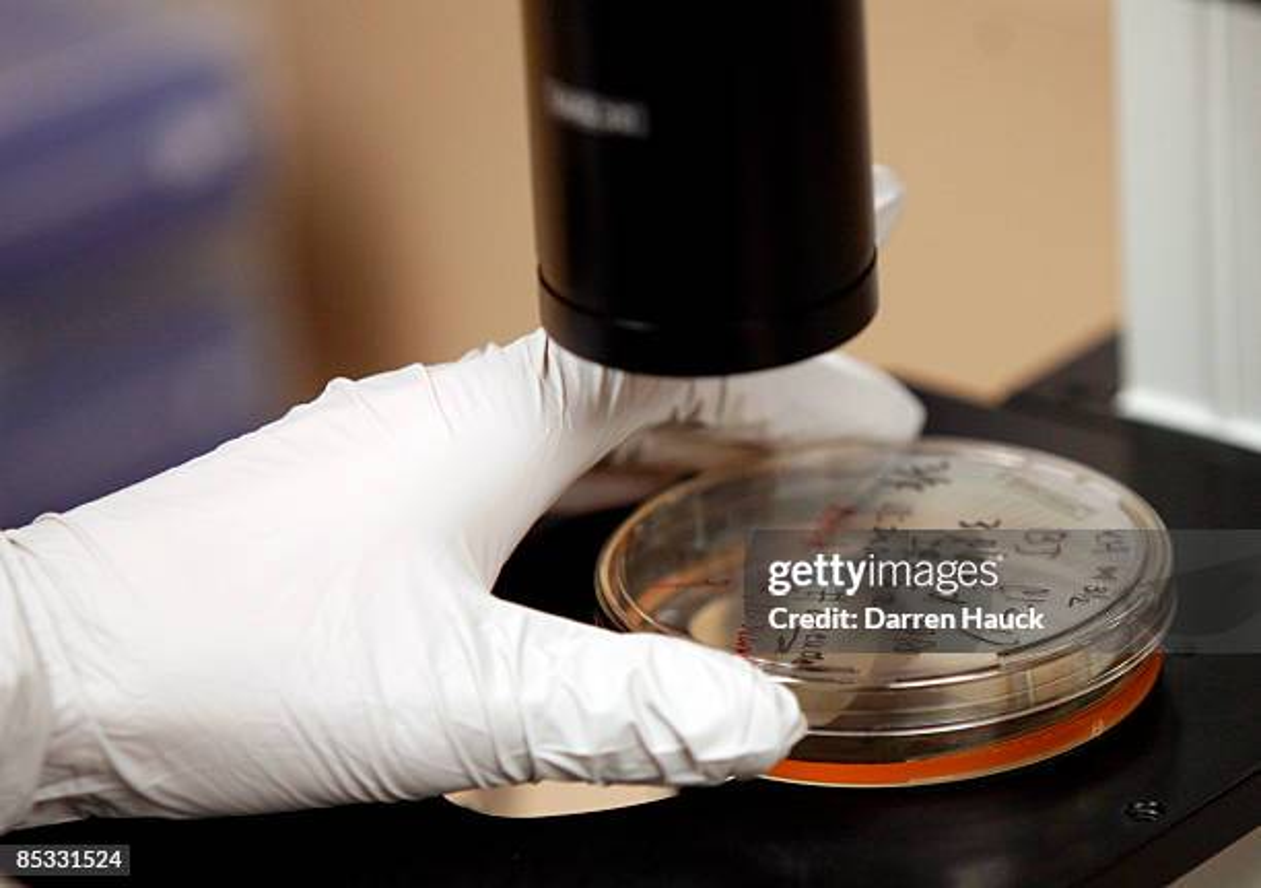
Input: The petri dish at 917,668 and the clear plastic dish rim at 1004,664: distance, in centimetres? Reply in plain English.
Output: A string stretched from the petri dish at 917,668 to the clear plastic dish rim at 1004,664 would measure 1.5 centimetres.
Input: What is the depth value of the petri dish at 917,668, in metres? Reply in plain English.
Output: The camera is separated from the petri dish at 917,668 by 0.537 metres.
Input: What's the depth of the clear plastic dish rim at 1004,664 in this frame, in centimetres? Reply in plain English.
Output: The distance between the lens and the clear plastic dish rim at 1004,664 is 53.3 centimetres.
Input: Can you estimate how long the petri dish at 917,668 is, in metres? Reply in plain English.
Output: End to end, the petri dish at 917,668 spans about 0.098 metres.
